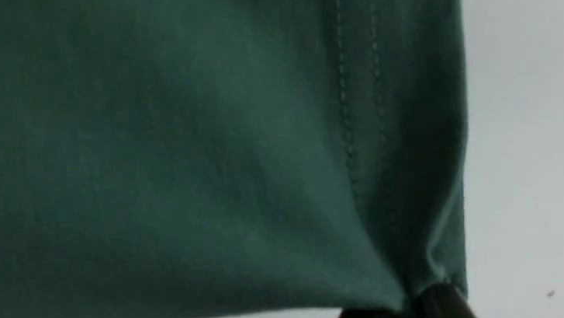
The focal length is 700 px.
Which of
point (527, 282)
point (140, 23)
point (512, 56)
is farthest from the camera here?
point (527, 282)

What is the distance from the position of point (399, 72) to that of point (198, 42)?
43mm

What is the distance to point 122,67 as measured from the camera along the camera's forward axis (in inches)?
5.54

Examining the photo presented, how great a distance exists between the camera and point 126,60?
0.140 m

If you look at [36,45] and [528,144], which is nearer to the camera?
[36,45]

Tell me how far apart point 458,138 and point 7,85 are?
0.304 ft

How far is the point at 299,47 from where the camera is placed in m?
0.147

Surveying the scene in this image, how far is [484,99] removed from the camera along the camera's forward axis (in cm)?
16.5

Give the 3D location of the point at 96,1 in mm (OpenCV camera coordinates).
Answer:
(-34, -29, 137)

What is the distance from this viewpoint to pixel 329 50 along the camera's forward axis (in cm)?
14.7

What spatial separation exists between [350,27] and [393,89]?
1.7 cm

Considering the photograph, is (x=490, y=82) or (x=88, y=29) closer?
(x=88, y=29)

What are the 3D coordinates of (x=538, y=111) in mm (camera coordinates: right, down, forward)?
(63, -12, 169)

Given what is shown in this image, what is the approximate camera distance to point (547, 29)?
16.1 centimetres

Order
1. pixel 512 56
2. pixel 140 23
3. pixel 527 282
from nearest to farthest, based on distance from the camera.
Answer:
1. pixel 140 23
2. pixel 512 56
3. pixel 527 282

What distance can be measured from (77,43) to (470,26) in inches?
3.29

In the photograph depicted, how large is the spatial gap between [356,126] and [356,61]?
14 mm

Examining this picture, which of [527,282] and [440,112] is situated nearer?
[440,112]

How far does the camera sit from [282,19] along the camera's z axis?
0.145 metres

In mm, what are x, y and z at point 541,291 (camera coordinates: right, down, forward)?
(72, 37, 189)

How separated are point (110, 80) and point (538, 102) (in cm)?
9.9

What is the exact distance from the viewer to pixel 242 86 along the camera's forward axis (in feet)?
0.473

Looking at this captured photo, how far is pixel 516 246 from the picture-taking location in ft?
0.597
